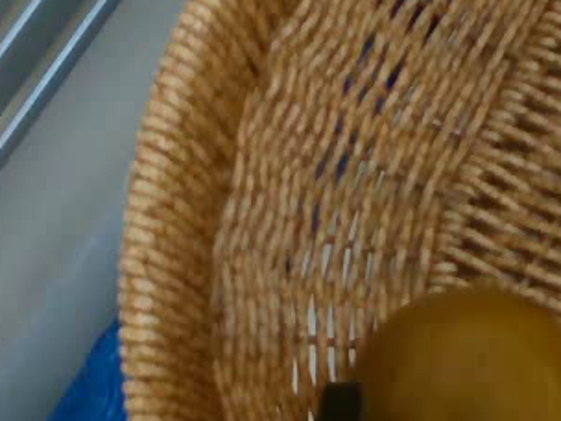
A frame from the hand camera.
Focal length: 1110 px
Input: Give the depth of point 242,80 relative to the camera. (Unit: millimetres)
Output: Point 242,80 has a depth from the camera of 220 mm.
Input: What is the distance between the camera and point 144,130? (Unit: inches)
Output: Point 144,130 lies at roughly 8.1 in from the camera.
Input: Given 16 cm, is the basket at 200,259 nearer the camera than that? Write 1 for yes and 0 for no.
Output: 0
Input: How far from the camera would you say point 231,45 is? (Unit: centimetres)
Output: From the lens, point 231,45 is about 21.5 cm away.
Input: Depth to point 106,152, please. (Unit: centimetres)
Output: Point 106,152 has a depth from the camera of 42.1 cm.
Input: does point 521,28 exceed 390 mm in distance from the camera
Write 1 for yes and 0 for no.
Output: 0
